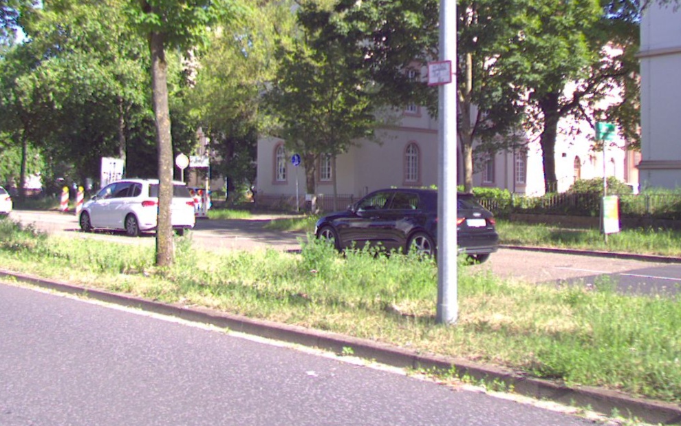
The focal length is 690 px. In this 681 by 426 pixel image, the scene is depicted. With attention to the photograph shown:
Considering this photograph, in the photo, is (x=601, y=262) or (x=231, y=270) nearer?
(x=231, y=270)

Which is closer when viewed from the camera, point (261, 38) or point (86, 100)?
point (261, 38)

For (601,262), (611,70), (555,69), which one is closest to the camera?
(601,262)

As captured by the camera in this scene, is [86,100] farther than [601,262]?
Yes

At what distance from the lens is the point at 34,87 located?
3841 cm

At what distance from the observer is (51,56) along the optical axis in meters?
46.7

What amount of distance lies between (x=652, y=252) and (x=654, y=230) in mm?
2130

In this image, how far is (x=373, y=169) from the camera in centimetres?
3632

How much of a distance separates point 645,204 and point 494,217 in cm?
1151

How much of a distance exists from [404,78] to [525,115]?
407 centimetres

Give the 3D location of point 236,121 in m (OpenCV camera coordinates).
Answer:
(-5.40, -4.68, 35.73)

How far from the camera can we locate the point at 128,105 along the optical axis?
135 feet

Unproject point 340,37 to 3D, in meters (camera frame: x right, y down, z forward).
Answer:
(-0.01, -5.22, 20.71)

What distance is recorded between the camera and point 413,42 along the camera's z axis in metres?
20.2

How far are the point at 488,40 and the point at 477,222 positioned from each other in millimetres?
7535

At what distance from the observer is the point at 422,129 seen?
127 feet

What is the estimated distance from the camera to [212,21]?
9.12m

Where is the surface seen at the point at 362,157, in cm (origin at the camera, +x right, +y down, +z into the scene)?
(112, -285, 3568)

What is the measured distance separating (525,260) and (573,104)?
2010cm

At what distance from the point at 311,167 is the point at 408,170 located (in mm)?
6740

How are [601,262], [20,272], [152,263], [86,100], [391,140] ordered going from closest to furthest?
[152,263] → [20,272] → [601,262] → [391,140] → [86,100]

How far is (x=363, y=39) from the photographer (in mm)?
20162

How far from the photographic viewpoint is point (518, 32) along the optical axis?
18669 millimetres
